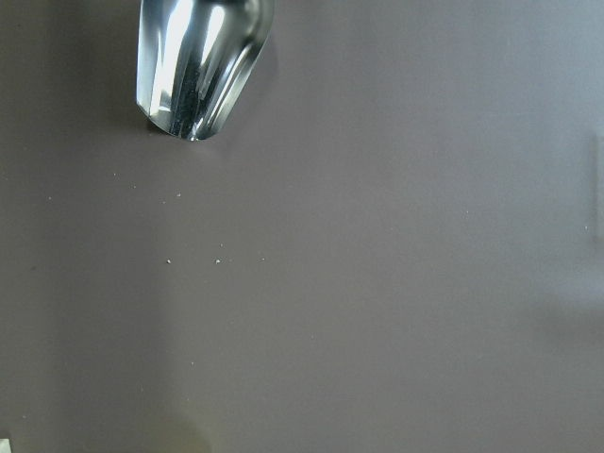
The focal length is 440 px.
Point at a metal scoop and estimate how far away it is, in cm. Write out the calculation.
Position in the image: (193, 66)
Opposite edges: (137, 70), (252, 70)
Size in pixels = 252 − 137 = 115 px
Actual size ≈ 8.8 cm
Distance = focal length × actual size / size in pixels = 440 × 8.8 / 115 = 33.7 cm
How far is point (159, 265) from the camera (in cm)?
36.2
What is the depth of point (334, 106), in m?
0.373
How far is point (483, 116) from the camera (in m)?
0.386
